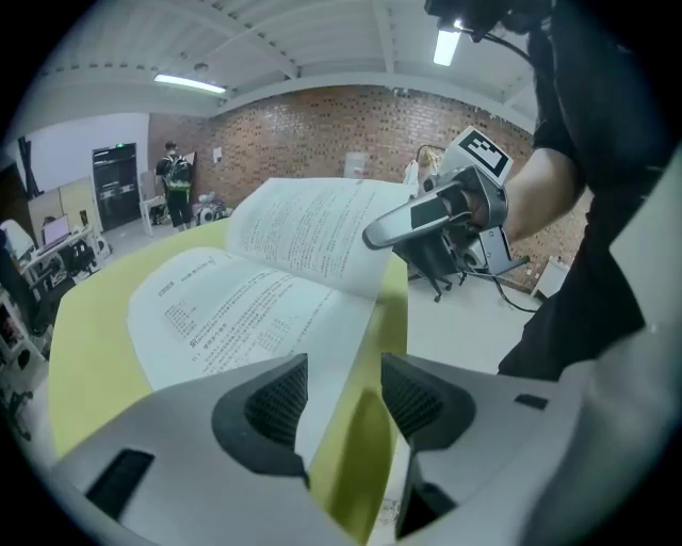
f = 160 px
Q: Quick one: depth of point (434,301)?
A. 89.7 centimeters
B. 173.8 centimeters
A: B.
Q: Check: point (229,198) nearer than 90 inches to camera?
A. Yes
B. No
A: B.
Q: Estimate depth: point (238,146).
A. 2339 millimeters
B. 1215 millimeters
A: A.
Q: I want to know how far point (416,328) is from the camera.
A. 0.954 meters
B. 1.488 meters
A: B.
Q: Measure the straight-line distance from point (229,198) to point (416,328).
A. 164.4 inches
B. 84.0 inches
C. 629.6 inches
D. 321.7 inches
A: A.
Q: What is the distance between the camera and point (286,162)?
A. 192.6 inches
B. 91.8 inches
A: B.
